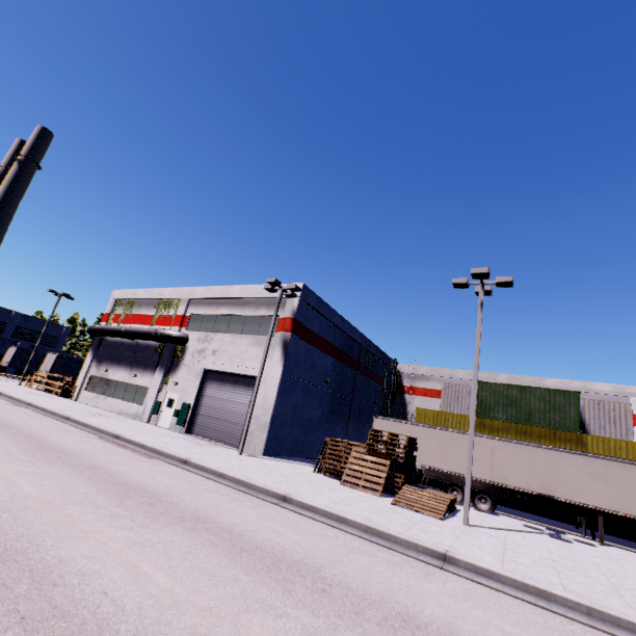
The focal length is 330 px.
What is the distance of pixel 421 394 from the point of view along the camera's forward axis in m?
37.4

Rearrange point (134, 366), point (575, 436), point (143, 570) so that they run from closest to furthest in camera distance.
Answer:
point (143, 570) < point (575, 436) < point (134, 366)

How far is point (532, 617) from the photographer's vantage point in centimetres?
631

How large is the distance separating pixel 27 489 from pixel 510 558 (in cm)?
1228

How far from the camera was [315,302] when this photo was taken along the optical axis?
23.4 meters

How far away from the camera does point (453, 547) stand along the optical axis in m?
8.93

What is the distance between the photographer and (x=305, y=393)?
23010 mm

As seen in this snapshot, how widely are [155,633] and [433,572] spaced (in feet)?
20.7

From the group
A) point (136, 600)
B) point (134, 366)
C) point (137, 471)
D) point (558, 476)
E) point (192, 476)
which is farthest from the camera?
point (134, 366)

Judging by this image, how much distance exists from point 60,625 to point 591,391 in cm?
3854

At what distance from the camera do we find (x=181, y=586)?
5006 mm

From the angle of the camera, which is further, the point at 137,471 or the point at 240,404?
the point at 240,404

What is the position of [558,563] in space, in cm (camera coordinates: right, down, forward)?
(698, 716, 941)

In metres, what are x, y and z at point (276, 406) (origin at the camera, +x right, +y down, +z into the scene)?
(-2.47, 5.45, 20.03)

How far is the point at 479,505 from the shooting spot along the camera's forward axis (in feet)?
51.6

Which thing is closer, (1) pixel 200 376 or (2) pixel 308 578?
(2) pixel 308 578

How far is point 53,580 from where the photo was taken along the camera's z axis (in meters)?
4.55

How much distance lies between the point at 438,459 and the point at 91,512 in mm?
18936

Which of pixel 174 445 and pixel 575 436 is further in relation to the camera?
pixel 575 436

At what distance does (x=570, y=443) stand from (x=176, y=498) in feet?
78.7

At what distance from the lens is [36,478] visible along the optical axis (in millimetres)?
8455

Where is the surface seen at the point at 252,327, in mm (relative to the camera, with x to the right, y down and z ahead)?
(-4619, 790, 23412)

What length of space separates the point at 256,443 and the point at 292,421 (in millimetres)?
3113
